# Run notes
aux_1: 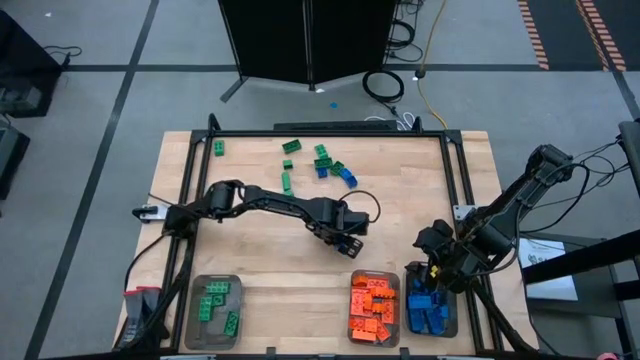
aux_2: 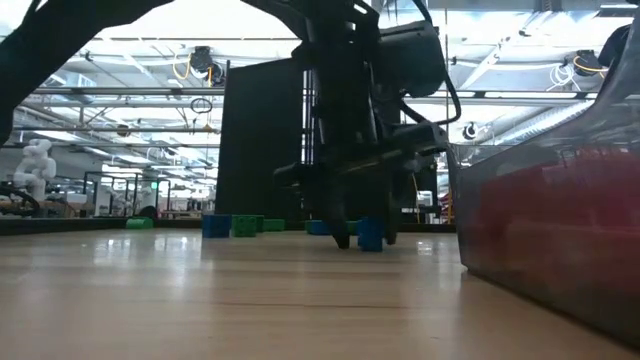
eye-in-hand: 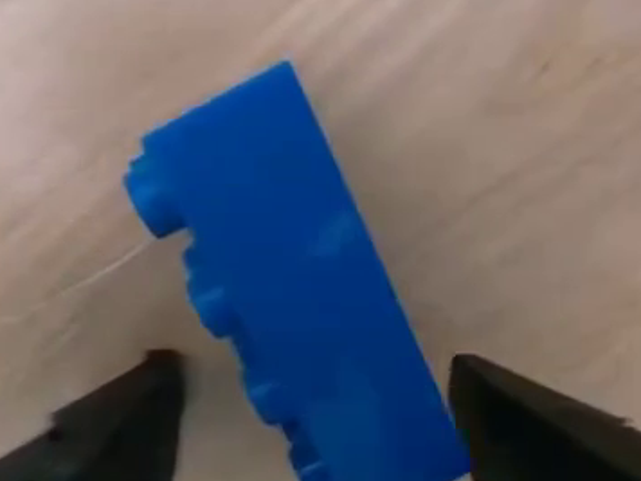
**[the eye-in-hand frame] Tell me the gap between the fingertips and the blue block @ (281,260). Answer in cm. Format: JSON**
{"estimate_cm": 4}

